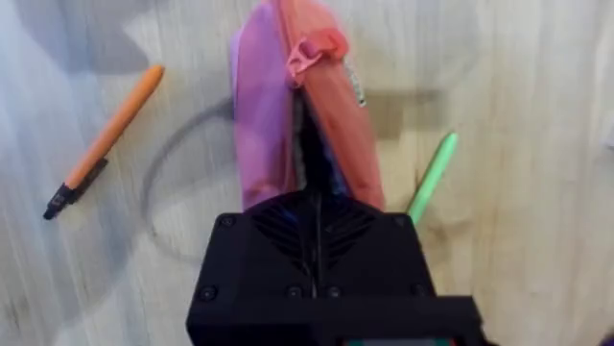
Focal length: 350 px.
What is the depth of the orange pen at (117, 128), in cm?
27.0
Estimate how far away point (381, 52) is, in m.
0.256
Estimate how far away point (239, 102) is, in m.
0.207
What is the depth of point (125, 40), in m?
0.247
